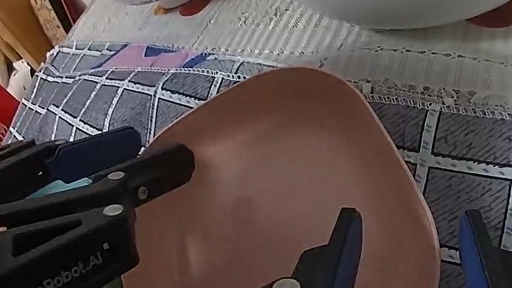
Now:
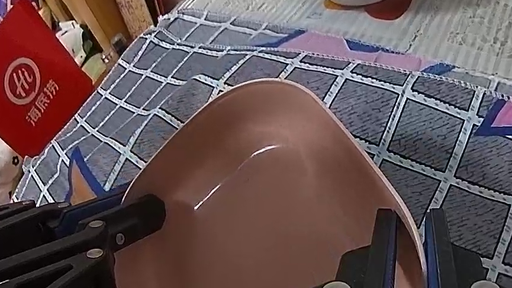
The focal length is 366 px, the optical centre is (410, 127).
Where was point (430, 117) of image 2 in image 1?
[176, 113]
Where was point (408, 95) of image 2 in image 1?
[159, 95]
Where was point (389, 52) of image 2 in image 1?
[169, 52]
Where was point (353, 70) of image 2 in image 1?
[131, 79]
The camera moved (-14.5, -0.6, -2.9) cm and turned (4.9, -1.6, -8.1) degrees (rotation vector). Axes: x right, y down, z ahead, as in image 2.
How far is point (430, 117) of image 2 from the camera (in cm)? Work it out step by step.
In image 1: (176, 113)
Lens distortion: too large to triangulate
Depth by eye: about 21.9 cm
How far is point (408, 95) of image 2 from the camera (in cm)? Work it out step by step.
In image 1: (159, 95)
Lens distortion: too large to triangulate
Depth by eye: about 22.1 cm
